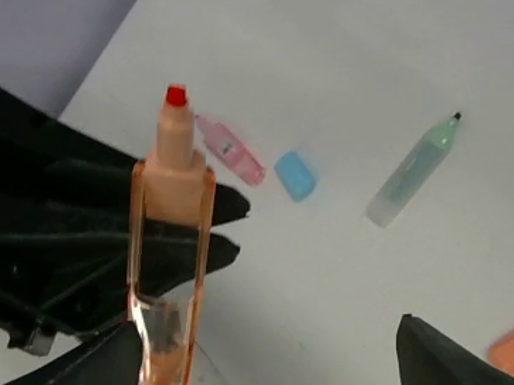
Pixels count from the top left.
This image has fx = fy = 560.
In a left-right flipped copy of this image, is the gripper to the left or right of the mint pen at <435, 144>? Right.
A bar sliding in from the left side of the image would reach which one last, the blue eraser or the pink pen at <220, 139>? The blue eraser.
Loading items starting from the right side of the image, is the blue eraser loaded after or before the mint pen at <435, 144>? After.
